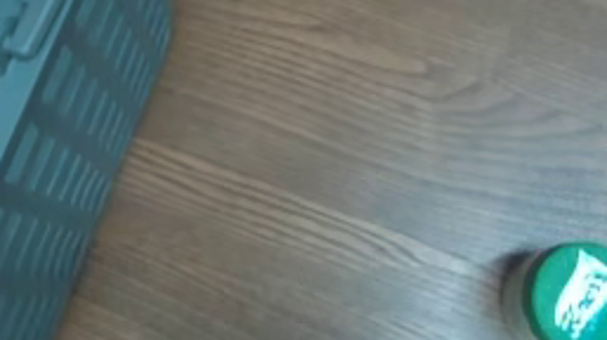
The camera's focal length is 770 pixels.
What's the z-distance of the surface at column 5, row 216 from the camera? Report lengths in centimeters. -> 33.7 cm
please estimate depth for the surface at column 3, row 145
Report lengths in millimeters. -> 271 mm
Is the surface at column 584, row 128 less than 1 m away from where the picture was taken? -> yes
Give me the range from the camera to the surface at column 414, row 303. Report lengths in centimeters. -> 52.1 cm
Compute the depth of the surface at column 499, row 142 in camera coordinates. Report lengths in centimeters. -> 53.7 cm
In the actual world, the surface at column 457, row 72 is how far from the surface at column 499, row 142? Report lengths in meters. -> 0.060 m
